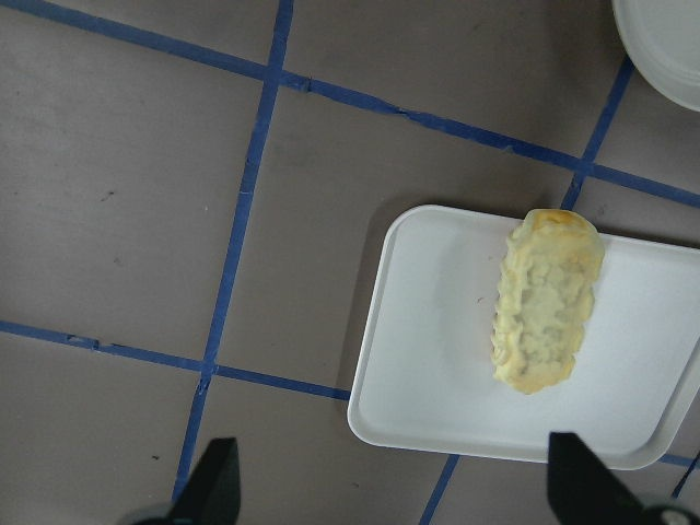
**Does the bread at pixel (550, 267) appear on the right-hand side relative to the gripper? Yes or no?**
Yes

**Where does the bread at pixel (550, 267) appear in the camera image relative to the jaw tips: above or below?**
Above

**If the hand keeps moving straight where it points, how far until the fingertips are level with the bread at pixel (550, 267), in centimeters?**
About 19.5 cm

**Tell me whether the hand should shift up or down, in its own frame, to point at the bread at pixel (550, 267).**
Up

